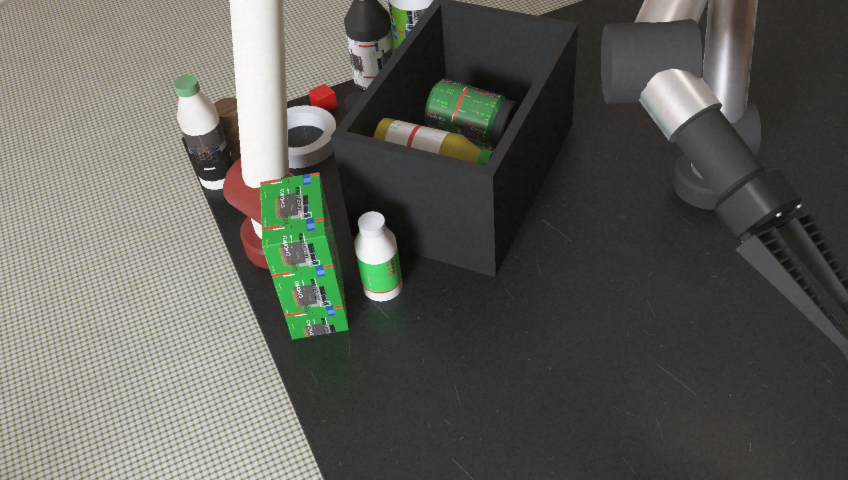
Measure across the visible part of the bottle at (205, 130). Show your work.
True size ≈ 4.9 cm
Edge pixels: (185, 138), (221, 125)
Size in the image = sqrt((221 - 185)^2 + (138 - 125)^2) = 38 px
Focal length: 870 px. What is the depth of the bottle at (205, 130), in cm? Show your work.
Depth = focal length * true size / size in the image = 870 * 4.9 / 38 = 112.2 cm
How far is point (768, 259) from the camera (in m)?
0.678
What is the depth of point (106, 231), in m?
2.115
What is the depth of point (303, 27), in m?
2.639
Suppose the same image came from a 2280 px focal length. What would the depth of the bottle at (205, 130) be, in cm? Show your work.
Depth = focal length * true size / size in the image = 2280 * 4.9 / 38 = 294.0 cm
